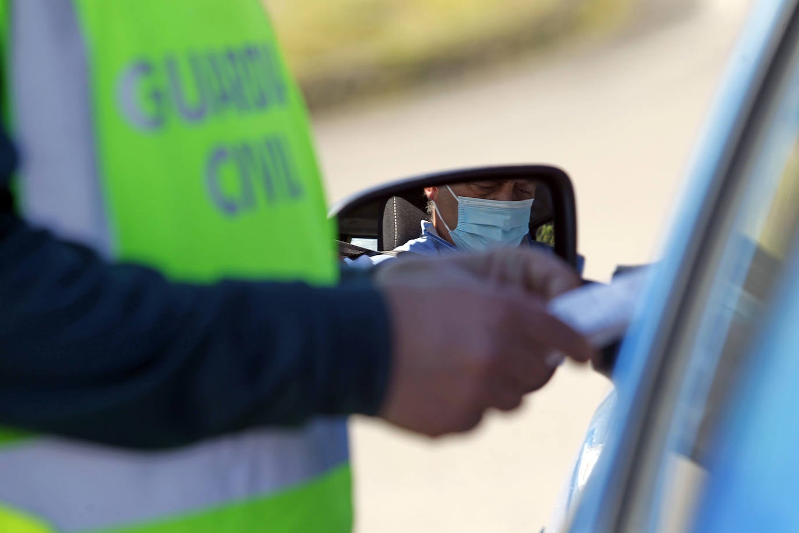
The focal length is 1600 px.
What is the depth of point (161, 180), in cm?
75.0
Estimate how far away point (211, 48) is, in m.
0.786
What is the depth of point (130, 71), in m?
0.751
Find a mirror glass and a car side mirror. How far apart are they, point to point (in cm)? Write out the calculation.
Mirror glass: at (454, 213), depth ≈ 113.6 cm
Car side mirror: at (414, 205), depth ≈ 115.5 cm
Difference across the image ≈ 2.9 cm
Depth difference = 115.5 - 113.6 = 1.9 cm
Total distance = √(difference across the image² + depth difference²) = √(2.9² + 1.9²) = 3.5 cm
